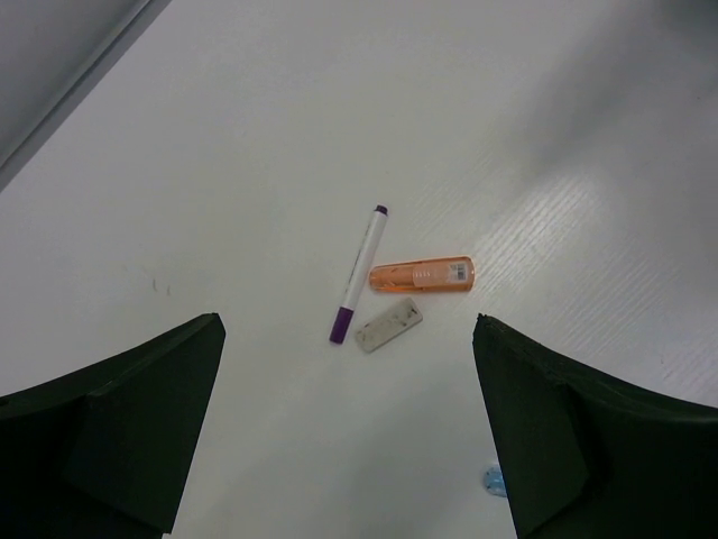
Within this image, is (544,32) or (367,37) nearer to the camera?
(544,32)

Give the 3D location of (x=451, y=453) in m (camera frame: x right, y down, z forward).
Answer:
(0.069, 0.143, 0.342)

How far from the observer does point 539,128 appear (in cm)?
36.3

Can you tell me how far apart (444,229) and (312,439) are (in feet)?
0.679

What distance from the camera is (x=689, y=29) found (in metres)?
0.350

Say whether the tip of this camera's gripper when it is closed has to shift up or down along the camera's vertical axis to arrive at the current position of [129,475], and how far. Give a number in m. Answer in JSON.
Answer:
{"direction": "down", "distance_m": 0.025}

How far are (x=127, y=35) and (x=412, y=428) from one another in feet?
1.684

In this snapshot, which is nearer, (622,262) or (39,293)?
(622,262)

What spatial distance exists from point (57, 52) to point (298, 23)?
289mm

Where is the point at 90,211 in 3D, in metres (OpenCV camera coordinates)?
(-0.279, -0.060, 0.446)

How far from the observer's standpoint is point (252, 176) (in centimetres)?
41.3

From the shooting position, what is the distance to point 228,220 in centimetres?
41.1

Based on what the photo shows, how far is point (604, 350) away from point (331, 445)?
226mm

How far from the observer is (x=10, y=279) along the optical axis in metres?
0.455

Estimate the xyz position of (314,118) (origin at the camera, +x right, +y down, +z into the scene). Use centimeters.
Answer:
(-4.5, -14.1, 40.8)

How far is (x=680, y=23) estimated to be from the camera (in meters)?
0.352

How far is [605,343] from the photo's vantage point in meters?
0.330

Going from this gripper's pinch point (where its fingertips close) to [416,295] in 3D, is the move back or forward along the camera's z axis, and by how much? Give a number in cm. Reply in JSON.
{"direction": "forward", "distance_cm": 21.4}

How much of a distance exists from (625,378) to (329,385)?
229 mm

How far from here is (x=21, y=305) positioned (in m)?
0.447

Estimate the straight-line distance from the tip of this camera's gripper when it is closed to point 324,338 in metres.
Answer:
0.231

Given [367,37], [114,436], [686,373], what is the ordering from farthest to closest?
[367,37] → [686,373] → [114,436]

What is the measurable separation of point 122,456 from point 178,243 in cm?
35.9

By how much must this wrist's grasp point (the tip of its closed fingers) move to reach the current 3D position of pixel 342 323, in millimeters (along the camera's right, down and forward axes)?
(-11, 27, 220)

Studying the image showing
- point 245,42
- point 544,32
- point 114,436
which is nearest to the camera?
point 114,436

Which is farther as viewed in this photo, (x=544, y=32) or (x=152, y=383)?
(x=544, y=32)

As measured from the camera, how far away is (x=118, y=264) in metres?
0.430
